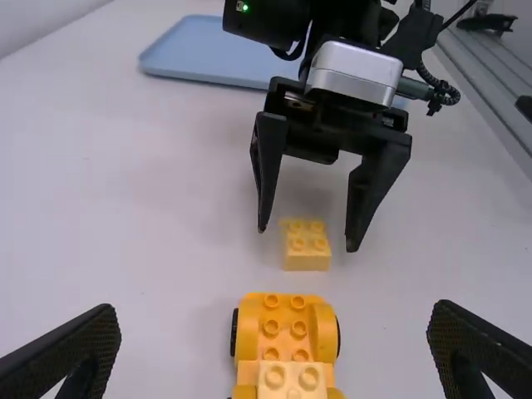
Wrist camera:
What is the current distance between the fingertips and the block @ (x=307, y=248)? Roughly is fine. Say it as you would aloud. Answer: Fourteen centimetres
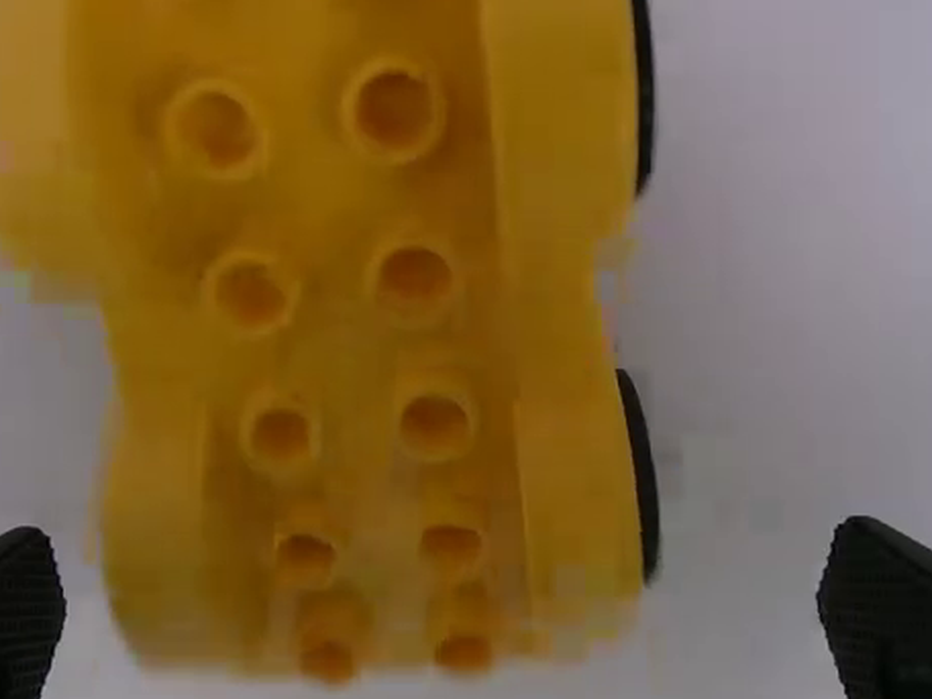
What is the current distance between the fingertips and the yellow block @ (x=284, y=96)? Roughly is fine. Say it as you would aloud. Answer: Six centimetres
